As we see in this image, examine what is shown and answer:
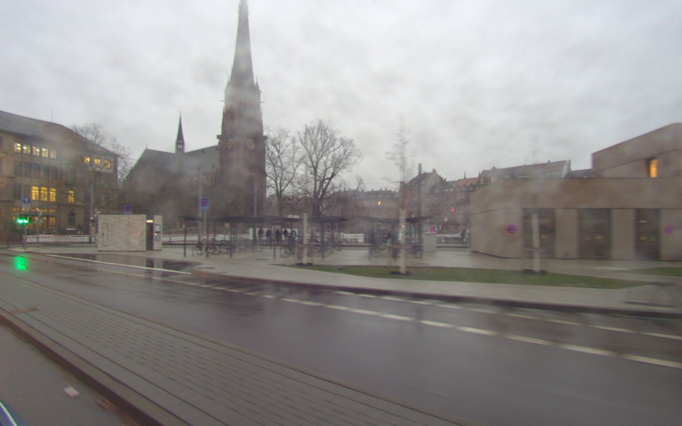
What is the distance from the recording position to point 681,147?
22.8m

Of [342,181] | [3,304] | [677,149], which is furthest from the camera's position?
[342,181]

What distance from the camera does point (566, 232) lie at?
23208mm

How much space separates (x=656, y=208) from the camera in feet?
75.4

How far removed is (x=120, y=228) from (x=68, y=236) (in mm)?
50502

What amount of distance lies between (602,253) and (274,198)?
56.2 metres

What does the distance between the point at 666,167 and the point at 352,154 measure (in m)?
52.7

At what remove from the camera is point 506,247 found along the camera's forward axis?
928 inches

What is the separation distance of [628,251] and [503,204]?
7139mm

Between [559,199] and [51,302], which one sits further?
[559,199]

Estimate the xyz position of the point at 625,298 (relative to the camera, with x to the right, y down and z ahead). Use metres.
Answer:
(6.63, 1.94, 9.56)

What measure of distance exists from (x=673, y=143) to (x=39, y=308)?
2891 centimetres

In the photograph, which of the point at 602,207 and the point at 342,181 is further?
the point at 342,181

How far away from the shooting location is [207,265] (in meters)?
18.2

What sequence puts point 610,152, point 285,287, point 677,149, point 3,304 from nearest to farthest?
1. point 3,304
2. point 285,287
3. point 677,149
4. point 610,152

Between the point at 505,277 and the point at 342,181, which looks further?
the point at 342,181

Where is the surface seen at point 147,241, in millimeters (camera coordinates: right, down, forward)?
(-15164, 2187, 31568)

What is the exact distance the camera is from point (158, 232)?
32698 millimetres

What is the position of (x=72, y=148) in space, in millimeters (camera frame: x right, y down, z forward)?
(-48065, -11149, 72177)

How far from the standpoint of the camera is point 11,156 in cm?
7562

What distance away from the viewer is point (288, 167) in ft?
249

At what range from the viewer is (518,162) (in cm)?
2333

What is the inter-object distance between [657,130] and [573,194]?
6694 millimetres
